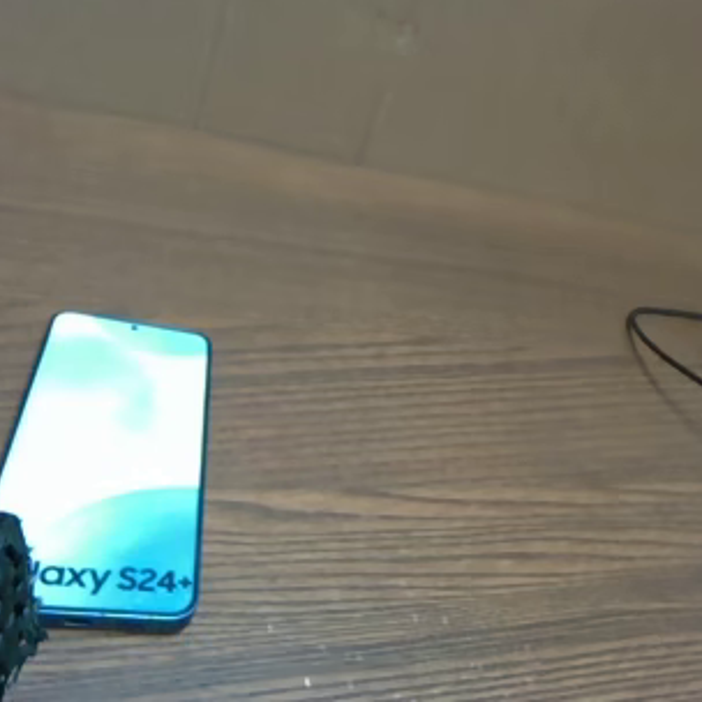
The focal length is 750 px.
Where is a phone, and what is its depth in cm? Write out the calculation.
Position in the image: (102, 472)
Edges: (3, 465), (203, 475)
Span in pixels = sqrt((203 - 3)^2 + (475 - 465)^2) = 200 px
Physical span: about 7.3 cm
Distance from the camera = focal length * physical span / span in pixels = 750 * 7.3 / 200 = 27.4 cm
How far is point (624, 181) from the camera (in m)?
0.79
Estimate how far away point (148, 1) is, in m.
0.54
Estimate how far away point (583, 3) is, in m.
0.66
